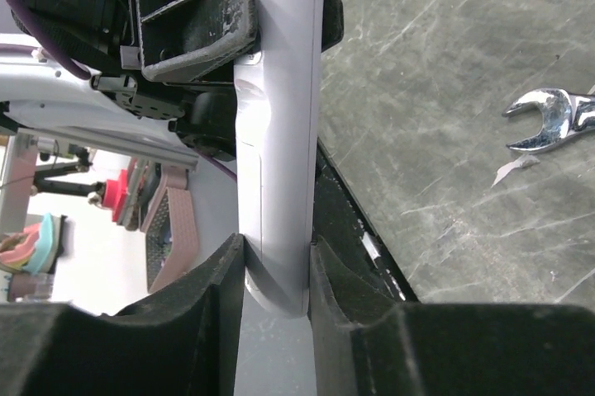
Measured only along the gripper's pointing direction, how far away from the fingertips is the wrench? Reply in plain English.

Approximately 9.6 centimeters.

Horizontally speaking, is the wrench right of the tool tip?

Yes.

